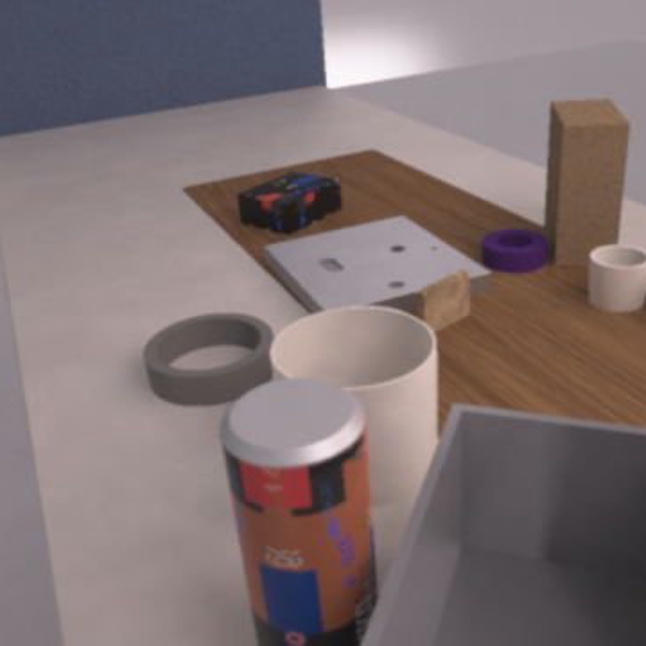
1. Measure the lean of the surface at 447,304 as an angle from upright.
0 deg.
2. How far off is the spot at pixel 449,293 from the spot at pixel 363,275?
9.6 centimetres.
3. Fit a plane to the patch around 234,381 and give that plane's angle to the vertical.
1 deg.
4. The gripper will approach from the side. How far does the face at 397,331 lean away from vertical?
0 deg.
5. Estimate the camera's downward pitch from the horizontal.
28 deg.
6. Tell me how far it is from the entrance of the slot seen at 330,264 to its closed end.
0.5 centimetres.
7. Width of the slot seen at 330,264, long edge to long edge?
1.6 centimetres.
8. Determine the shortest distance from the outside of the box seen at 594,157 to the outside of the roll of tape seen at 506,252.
0.5 centimetres.
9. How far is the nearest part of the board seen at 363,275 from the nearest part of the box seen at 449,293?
2.5 centimetres.
